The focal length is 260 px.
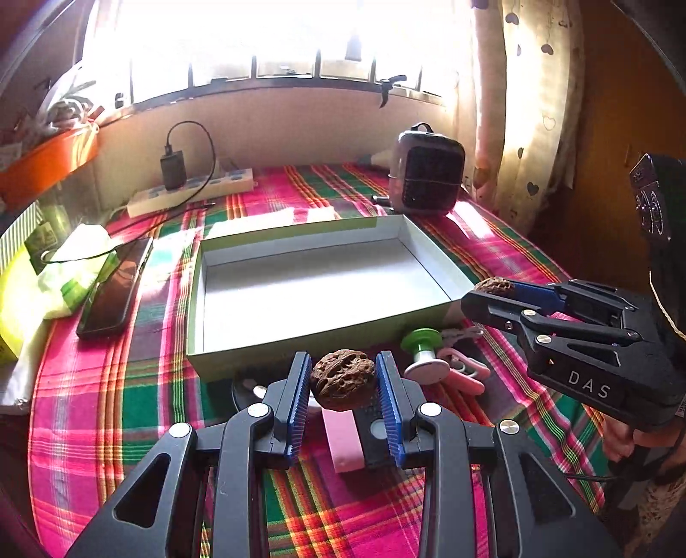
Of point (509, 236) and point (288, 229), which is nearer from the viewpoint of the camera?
point (288, 229)

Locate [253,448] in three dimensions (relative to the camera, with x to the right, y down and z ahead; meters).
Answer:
(-0.024, 0.043, 0.060)

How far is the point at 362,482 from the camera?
0.428ft

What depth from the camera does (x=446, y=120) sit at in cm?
59.2

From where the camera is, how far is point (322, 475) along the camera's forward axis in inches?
5.20

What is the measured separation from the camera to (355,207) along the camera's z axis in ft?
1.308

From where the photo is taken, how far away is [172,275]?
25.2cm

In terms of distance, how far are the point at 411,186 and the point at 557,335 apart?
0.317 meters

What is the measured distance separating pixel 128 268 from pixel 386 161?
53.5cm

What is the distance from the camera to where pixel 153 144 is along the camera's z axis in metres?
0.383

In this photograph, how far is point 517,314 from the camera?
12.0 centimetres

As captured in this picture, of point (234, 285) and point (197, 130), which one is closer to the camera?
point (234, 285)

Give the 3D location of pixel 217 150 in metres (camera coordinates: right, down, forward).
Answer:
(-0.269, -0.303, 0.463)

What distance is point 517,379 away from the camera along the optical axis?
188 millimetres

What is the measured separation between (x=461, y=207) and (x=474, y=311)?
0.385 meters

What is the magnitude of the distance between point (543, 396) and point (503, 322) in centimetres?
12.9

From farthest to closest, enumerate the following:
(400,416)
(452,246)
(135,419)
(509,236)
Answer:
(509,236), (452,246), (135,419), (400,416)

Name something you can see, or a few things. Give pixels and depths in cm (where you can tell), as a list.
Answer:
- green-and-white spool (422,348): 18.2 cm
- phone (114,287)
- black remote (377,424)
- pink bar (343,442): 13.1 cm
- brown walnut (343,379): 10.1 cm
- small heater (428,173): 34.3 cm
